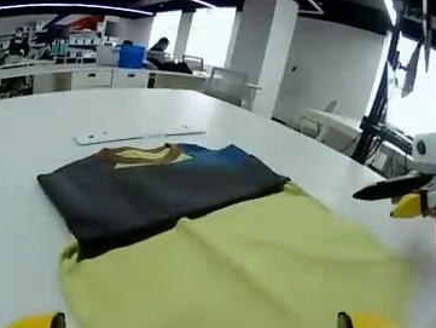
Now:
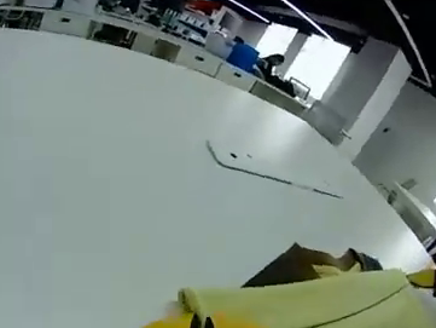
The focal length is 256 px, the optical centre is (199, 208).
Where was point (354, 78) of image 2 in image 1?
[246, 33]
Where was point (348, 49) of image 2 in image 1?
[234, 9]
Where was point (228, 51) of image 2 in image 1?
[117, 57]
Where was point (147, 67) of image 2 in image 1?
[35, 104]
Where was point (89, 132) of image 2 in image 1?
out of view
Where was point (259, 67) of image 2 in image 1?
[148, 60]
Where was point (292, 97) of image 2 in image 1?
[190, 74]
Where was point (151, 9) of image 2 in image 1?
[40, 45]
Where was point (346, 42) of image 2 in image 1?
[229, 5]
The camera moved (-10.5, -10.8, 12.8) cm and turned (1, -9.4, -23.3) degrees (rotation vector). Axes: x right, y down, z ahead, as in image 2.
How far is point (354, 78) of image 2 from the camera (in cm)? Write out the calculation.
Same point in image 1: (246, 33)
Lens distortion: too large to triangulate
Depth ≈ 331.9 cm
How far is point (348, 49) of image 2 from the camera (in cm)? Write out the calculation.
Same point in image 1: (234, 9)
Lens distortion: too large to triangulate
Depth ≈ 377.2 cm
